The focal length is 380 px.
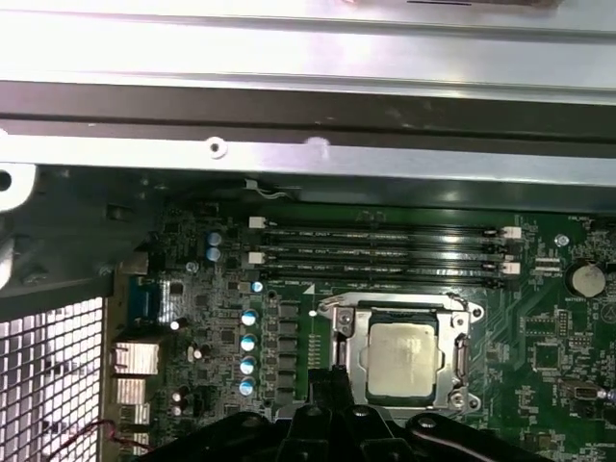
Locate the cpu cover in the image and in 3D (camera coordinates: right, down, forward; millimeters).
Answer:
[399,310], at (56, 45, 230)

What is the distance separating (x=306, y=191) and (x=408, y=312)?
0.311 ft

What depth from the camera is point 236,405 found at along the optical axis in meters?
0.23

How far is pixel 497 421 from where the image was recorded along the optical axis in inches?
9.15

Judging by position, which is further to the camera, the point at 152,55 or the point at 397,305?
the point at 152,55

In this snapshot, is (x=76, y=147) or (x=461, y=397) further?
(x=461, y=397)

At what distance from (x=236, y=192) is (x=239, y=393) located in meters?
0.12

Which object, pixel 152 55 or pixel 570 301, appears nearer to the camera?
pixel 570 301

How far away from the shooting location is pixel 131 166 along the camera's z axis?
0.283 feet

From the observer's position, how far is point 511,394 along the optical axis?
23.3 cm

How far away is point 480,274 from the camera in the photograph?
0.758 feet

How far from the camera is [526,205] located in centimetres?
22.1

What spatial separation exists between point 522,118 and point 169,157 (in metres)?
0.08

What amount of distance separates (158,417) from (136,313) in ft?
0.21

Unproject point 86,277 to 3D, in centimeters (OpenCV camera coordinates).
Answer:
(-9.3, 1.8, 16.0)

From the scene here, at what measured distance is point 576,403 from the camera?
0.23 metres

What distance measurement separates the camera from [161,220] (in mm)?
234

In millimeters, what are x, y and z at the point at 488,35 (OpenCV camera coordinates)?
(126, -138, 261)
